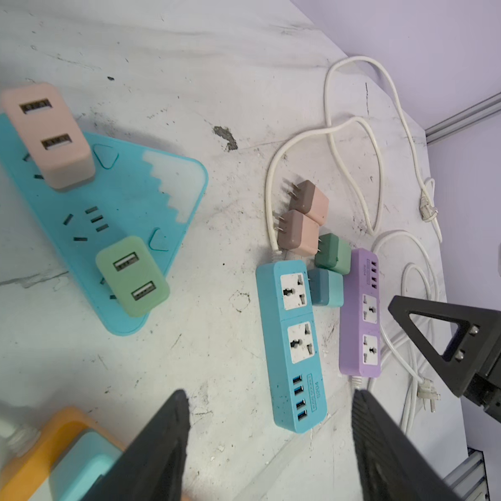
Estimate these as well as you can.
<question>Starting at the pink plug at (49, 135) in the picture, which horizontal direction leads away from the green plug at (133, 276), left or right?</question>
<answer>left</answer>
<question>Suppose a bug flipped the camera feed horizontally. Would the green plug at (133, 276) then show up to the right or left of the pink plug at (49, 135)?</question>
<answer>left</answer>
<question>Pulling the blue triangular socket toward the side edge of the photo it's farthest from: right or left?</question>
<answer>right</answer>
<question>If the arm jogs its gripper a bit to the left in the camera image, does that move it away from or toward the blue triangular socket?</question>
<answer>toward</answer>
